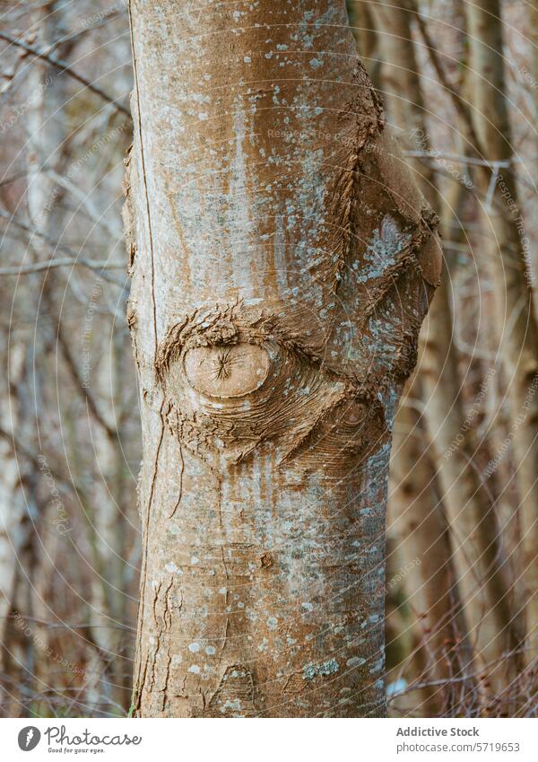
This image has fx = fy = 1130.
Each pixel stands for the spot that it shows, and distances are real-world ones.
Pixel column 299, row 11 is how far from pixel column 354, row 188? Answer: 7 inches
Let me know the depth of the eye-shaped knot. Answer: 43 inches
Is the separation between pixel column 302, row 538 and the camera under 20 inches? Return a boolean. Answer: False
what is distance of pixel column 354, row 188 to the camera Answer: 43 inches
Report the depth value at pixel column 175, row 113. Answer: 42 inches
How far from pixel column 175, row 113 is the eye-shaped knot @ column 227, row 369? Answer: 10 inches
For this image, determine the depth of pixel column 299, row 11. Answer: 42 inches
